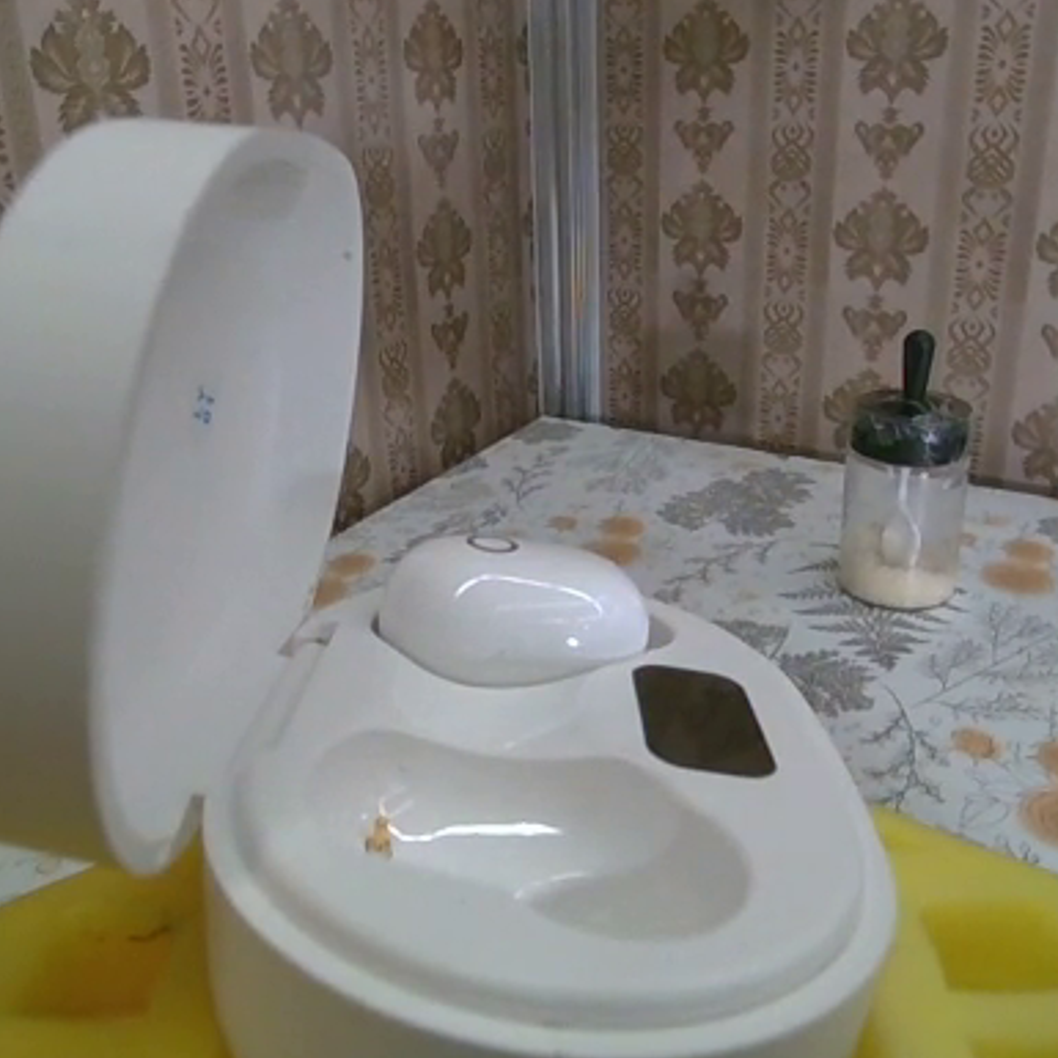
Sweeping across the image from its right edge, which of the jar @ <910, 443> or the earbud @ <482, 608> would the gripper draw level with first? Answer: the jar
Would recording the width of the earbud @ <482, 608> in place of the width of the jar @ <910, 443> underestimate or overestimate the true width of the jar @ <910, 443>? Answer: underestimate
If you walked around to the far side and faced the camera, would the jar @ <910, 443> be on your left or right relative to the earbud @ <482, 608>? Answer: left
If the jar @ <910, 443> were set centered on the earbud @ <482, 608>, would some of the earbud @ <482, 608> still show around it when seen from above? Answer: no
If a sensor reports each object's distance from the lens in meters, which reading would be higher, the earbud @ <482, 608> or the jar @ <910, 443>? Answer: the jar
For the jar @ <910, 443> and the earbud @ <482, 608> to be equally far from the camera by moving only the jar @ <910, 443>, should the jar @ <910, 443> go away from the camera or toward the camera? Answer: toward the camera
